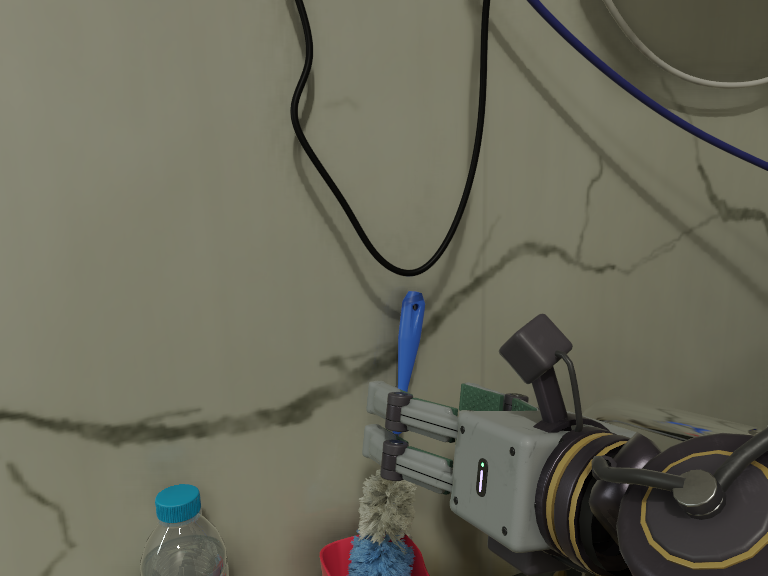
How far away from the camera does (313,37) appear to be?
47.3cm

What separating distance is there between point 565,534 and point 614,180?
16.78 inches

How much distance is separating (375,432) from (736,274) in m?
0.516

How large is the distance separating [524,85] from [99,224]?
0.367 meters

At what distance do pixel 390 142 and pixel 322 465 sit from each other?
27.8 cm

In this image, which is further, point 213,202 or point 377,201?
point 377,201

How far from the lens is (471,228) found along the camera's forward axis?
0.561 meters

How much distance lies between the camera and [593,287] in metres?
0.633

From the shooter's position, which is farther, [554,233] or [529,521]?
[554,233]

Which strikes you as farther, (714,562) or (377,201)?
(377,201)

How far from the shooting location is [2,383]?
430 mm

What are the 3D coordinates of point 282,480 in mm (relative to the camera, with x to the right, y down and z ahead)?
(-85, 161, 531)

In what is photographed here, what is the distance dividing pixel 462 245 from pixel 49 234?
0.324m

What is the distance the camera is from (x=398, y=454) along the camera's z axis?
1.258 ft

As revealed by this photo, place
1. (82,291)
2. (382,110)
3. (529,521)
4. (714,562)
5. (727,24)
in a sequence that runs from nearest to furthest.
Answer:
1. (714,562)
2. (529,521)
3. (82,291)
4. (382,110)
5. (727,24)

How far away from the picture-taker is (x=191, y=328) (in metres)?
0.476

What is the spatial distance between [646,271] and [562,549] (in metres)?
0.437

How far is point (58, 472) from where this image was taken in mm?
456

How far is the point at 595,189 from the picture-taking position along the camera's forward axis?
0.611 metres

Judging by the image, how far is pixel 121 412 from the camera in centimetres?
46.6

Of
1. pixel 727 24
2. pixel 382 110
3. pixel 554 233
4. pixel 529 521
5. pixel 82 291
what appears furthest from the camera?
pixel 727 24

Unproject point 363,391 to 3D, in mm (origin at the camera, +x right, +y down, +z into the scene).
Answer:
(-18, 89, 547)

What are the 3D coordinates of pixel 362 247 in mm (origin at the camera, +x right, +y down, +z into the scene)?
(-18, -33, 521)
